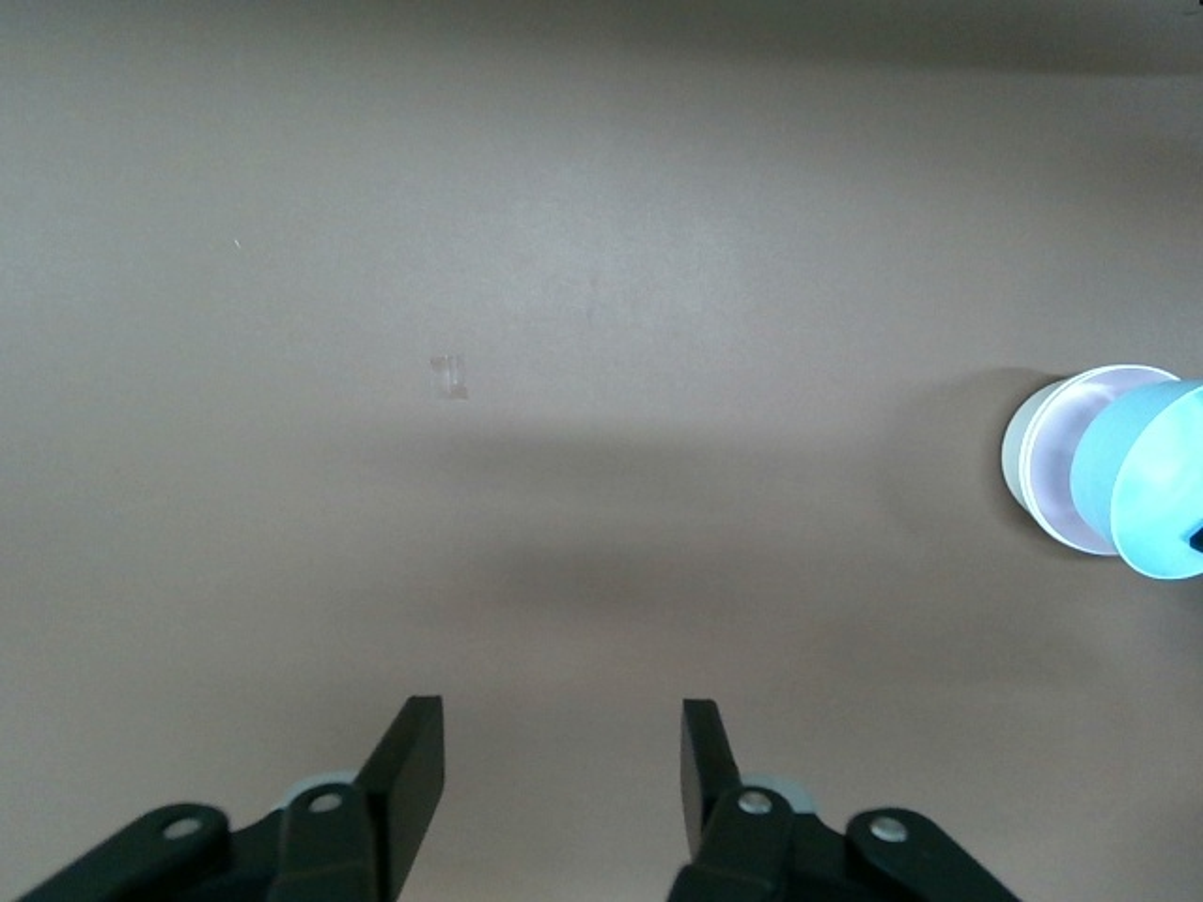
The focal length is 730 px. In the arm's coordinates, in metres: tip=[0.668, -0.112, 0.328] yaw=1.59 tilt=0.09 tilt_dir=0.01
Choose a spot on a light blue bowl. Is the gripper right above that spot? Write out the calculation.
Light blue bowl: at (1138, 459)
Spot straight below the gripper: (592, 462)
Error right in the image: about 0.291 m
Error up in the image: about 0.017 m
Image right, in the arm's axes = (cos(yaw), sin(yaw)) = (cos(1.59), sin(1.59)) = (-0.019, 1.000)
Image up, in the arm's axes = (-sin(yaw), cos(yaw)) = (-1.000, -0.019)
Move = error right * image right + error up * image up = 0.291 * (-0.019, 1.000) + 0.017 * (-1.000, -0.019) = (-0.023, 0.291) m
Target = tip + move = (0.668, -0.112) + (-0.023, 0.291) = (0.645, 0.179) m
Distance to move = sqrt((-0.023)^2 + 0.291^2) = 0.292 m
Lined up (within 0.02 m)? 0.292 >= 0.02, so no
